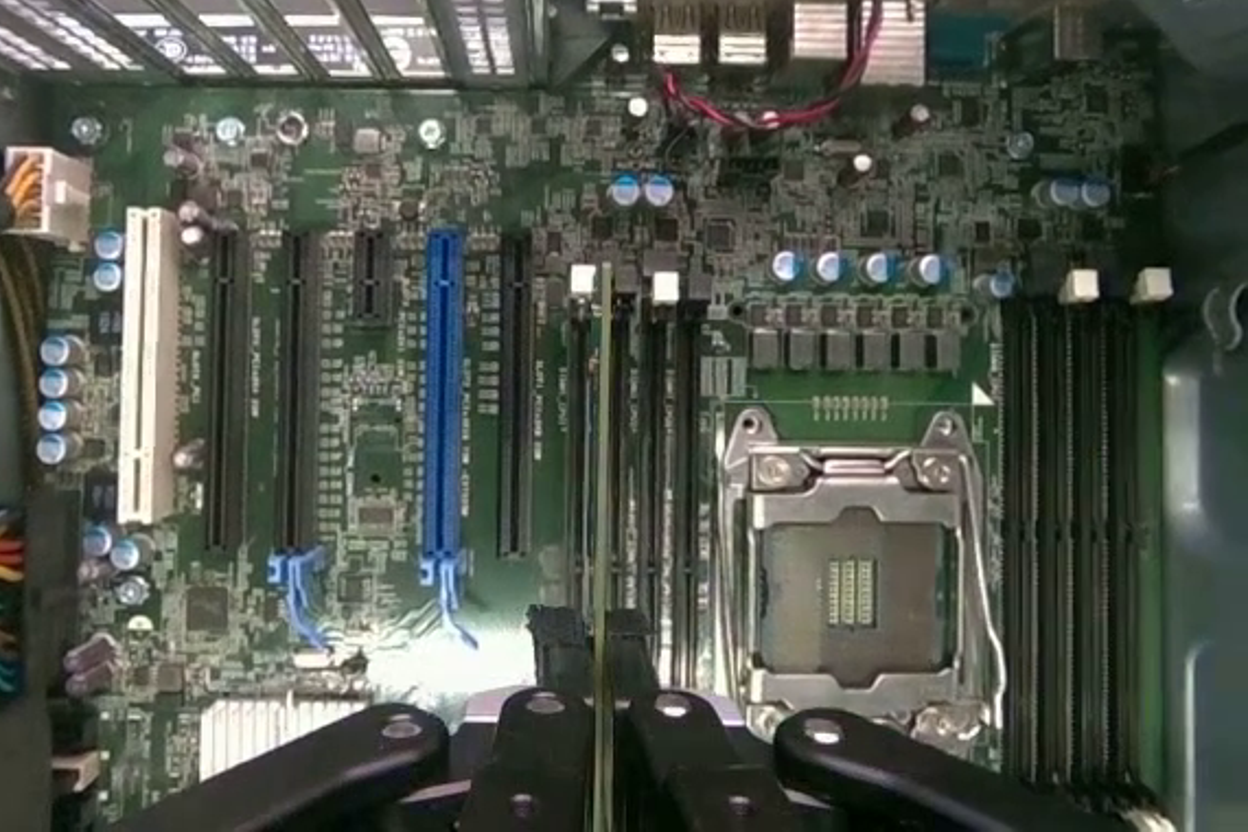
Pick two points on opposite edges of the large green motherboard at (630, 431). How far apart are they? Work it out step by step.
Actual size ≈ 26.5 cm
Edges: (180, 450), (1117, 412)
Size in the image = sqrt((1117 - 180)^2 + (450 - 412)^2) = 938 px
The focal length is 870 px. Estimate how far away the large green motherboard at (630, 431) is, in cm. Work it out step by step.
Distance = focal length * actual size / size in the image = 870 * 26.5 / 938 = 24.6 cm
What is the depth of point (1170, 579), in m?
0.244
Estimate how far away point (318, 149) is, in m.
0.248
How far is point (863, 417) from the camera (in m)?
0.245
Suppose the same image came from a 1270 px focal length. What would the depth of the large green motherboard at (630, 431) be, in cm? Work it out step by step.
Distance = focal length * actual size / size in the image = 1270 * 26.5 / 938 = 35.9 cm
